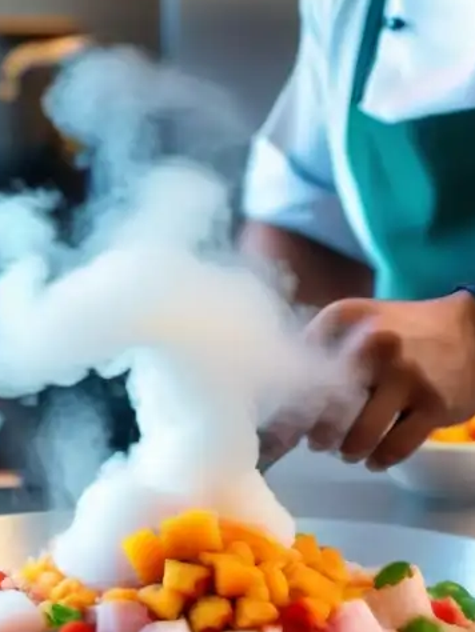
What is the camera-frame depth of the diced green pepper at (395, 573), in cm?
104.5
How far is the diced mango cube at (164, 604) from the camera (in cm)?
94.6
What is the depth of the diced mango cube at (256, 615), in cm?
93.6
